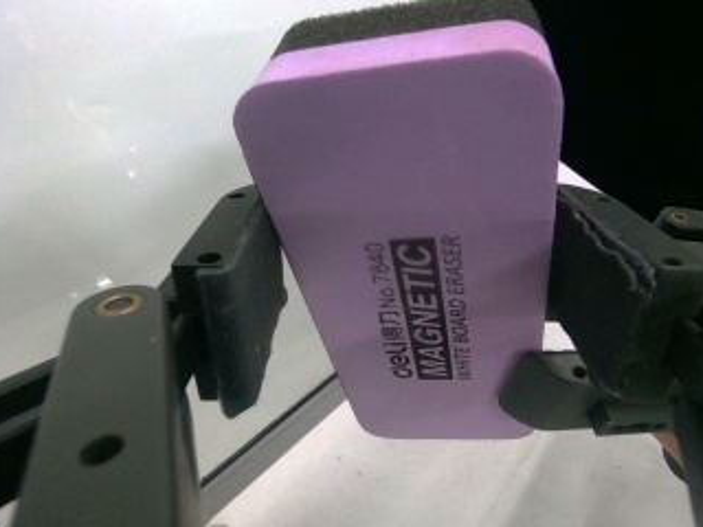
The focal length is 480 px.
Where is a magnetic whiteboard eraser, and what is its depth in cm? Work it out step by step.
Position in the image: (403, 220)
Opposite edges: (273, 219), (552, 219)
Span in pixels = 552 − 273 = 279 px
True span ≈ 5.3 cm
Depth = focal length × true span ÷ span in pixels = 480 × 5.3 ÷ 279 = 9.1 cm
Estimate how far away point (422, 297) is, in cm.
10.1
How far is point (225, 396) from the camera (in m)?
0.082
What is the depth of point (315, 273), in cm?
10.0
